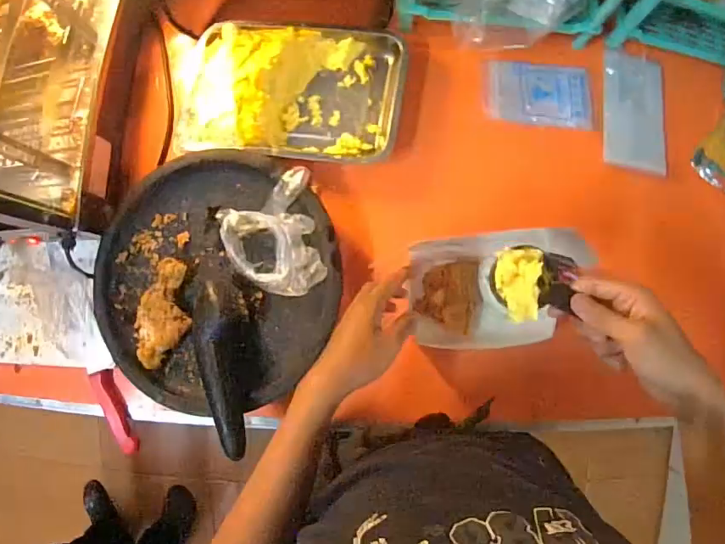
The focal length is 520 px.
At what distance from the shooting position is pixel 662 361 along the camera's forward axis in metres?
0.353

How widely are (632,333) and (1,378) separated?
90.8cm

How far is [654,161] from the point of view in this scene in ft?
2.275

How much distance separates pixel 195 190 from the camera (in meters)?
0.703

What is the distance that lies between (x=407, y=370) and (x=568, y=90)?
18.88 inches

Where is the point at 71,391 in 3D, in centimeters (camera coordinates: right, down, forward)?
(-45.6, 17.1, 70.2)

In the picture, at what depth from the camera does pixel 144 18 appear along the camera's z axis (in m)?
0.699

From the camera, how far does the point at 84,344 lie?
2.296 ft

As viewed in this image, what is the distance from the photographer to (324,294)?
26.04 inches

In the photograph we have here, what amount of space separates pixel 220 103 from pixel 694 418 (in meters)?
0.664

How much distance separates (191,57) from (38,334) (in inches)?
19.18

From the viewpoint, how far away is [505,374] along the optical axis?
697 mm

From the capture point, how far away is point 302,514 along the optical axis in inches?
17.12

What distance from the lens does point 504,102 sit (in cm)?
71.3

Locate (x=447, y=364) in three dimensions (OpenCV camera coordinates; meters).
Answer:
(0.117, 0.127, 0.703)

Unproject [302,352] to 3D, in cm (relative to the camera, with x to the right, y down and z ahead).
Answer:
(-7.7, 10.1, 65.7)
